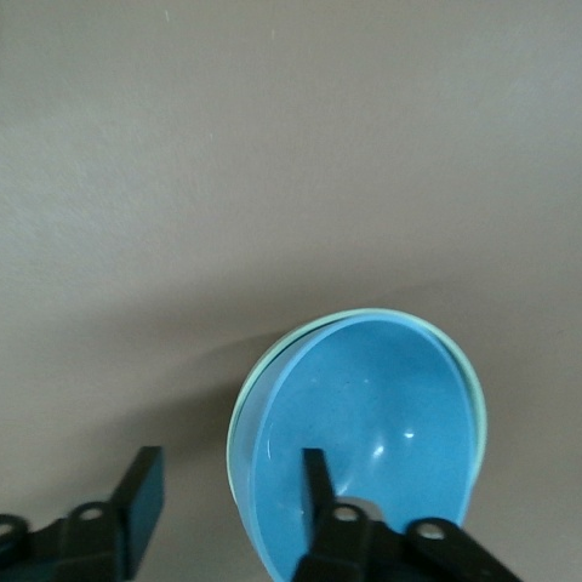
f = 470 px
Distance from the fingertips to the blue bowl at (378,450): 137 mm.
